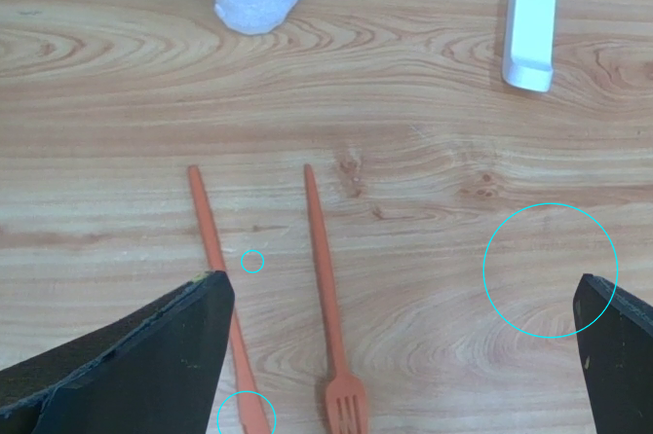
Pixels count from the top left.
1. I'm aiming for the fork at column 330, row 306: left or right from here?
left
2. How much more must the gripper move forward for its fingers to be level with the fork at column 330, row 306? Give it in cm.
11.8 centimetres
